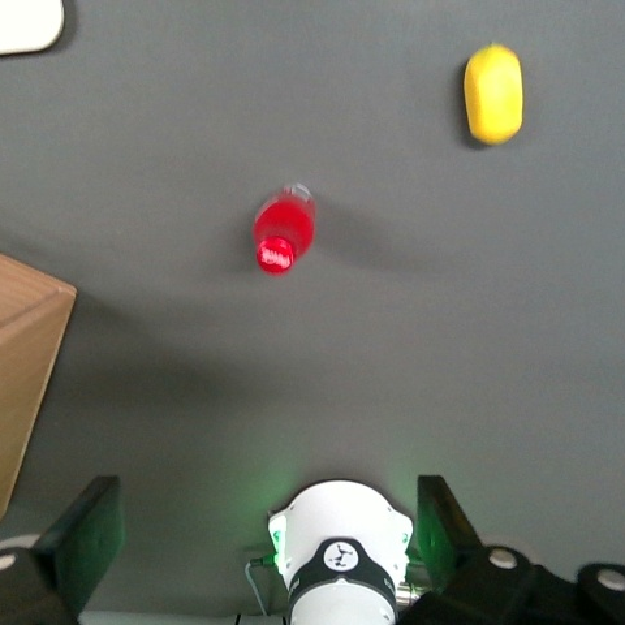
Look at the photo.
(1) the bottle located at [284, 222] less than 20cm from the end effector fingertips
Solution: no
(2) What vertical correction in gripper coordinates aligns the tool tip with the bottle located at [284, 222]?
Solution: up by 9.3cm
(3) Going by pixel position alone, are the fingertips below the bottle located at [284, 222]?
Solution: yes
